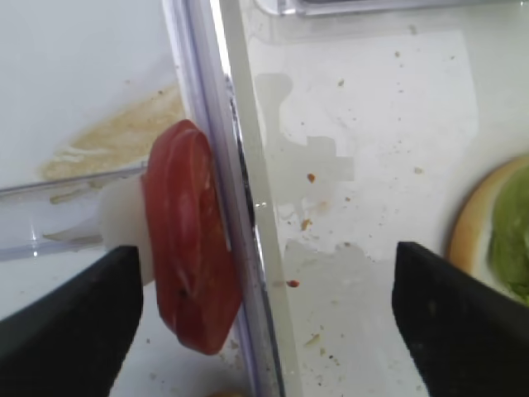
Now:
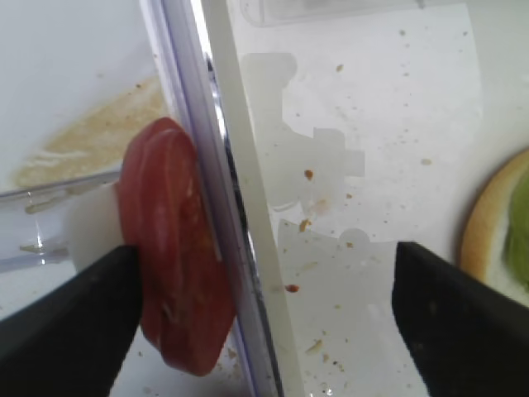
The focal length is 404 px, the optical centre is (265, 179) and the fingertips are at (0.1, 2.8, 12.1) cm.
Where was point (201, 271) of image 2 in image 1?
[215, 257]
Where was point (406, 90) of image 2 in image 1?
[400, 105]
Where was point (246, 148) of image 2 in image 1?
[255, 150]
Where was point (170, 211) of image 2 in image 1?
[193, 198]
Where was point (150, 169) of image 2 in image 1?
[177, 161]
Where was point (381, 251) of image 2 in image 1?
[376, 252]
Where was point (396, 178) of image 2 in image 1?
[390, 184]
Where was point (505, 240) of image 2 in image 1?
[489, 243]
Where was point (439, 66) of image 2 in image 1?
[431, 85]
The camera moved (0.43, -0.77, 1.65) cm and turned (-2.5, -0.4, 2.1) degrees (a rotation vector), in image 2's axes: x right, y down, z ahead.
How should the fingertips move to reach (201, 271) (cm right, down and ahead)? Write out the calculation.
Match in image 1: (215, 257)
Lens distortion: small
Without the rotation = (215, 257) rotated by (2.5, 0.4, -2.1) degrees = (221, 241)
Shift in y = 241 - 271 = -30 px
Pixels from centre = 241 - 179 = 62 px
Depth = (focal length * move down - pixels from centre * move ahead) / shift = (404 * (-0.77) - 62 * 1.65) / (-30) = (-311.08 - 102.3) / (-30) = -413.38 / (-30) = 13.8 cm
Right of the camera = (x - centre x) * depth / focal length = (201 - 265) * 13.8 / 404 = -2.2 cm
Down from the camera = (y - centre y) * depth / focal length = (271 - 179) * 13.8 / 404 = 3.1 cm
Offset = (right, down, depth) - fingertips = (-2.2, 3.1, 13.8) - (0.1, 2.8, 12.1) = (-2.3, 0.3, 1.7) cm
Between the fingers? maybe
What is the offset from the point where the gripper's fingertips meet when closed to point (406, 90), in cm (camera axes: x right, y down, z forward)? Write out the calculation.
Match in image 1: (400, 105)
Lens distortion: small, but the point shifts too little to triangulate reliably
Depth by eye ≈ 16.8 cm
Right of the camera = (x - centre x) * depth / focal length = (406 - 265) * 16.8 / 404 = 5.9 cm
Down from the camera = (y - centre y) * depth / focal length = (90 - 179) * 16.8 / 404 = -3.7 cm
Offset = (right, down, depth) - fingertips = (5.9, -3.7, 16.8) - (0.1, 2.8, 12.1) = (5.8, -6.5, 4.7) cm
Between the fingers? no
